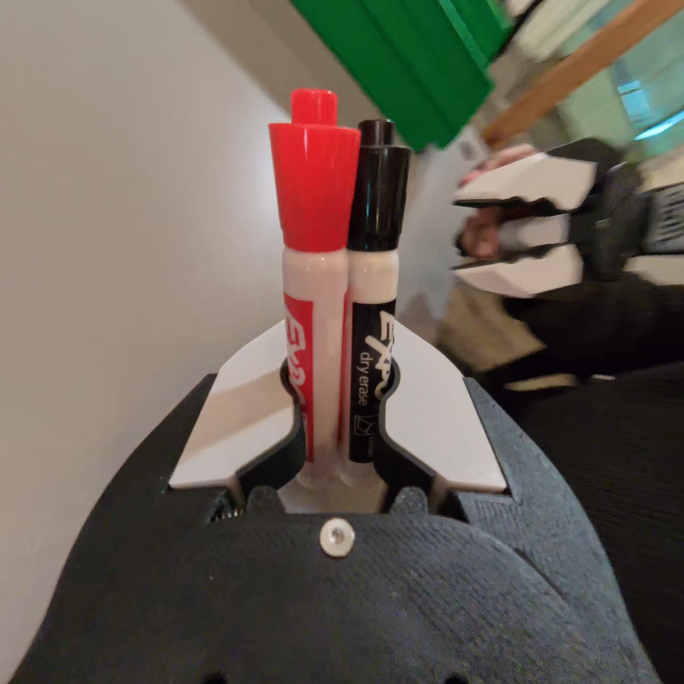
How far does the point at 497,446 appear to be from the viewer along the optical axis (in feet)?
0.23

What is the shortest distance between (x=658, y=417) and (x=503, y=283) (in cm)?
22.7

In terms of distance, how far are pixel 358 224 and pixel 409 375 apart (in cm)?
4.9

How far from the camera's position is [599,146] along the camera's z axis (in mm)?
173

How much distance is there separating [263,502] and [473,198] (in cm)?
17.0

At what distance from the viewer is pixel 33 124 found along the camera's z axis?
0.14 metres

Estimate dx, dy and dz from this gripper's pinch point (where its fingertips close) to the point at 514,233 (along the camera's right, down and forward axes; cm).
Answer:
(13.3, -7.3, 7.3)

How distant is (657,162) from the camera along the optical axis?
8.619 ft

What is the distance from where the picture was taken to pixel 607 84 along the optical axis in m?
3.90

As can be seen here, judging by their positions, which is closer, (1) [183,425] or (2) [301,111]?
(2) [301,111]

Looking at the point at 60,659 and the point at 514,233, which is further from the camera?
the point at 514,233

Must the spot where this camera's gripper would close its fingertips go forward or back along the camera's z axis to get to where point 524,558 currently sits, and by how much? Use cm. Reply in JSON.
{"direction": "back", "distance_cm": 9.4}

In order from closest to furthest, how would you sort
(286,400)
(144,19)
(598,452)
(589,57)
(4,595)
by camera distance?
(286,400) → (4,595) → (144,19) → (598,452) → (589,57)

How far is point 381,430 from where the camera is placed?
74 mm

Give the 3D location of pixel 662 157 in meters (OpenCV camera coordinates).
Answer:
(2.917, -1.677, 2.616)

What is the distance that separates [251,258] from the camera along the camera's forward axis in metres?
0.20

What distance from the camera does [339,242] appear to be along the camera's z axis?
0.07 meters

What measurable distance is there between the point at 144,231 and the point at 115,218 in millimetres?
14

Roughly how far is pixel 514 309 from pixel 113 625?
372 millimetres

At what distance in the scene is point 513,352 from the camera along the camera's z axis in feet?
6.50

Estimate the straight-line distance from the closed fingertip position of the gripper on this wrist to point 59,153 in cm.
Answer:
17.0

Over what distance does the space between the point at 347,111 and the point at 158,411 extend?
33.6 centimetres

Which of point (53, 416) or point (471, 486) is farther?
point (53, 416)

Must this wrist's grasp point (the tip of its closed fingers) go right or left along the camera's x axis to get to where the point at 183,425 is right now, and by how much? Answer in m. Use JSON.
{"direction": "left", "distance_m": 0.040}

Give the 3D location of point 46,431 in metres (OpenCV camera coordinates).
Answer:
(-0.125, 0.038, 0.121)

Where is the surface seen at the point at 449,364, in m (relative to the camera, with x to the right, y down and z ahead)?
(0.037, 0.008, 0.098)

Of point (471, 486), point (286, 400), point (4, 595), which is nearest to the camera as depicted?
point (471, 486)
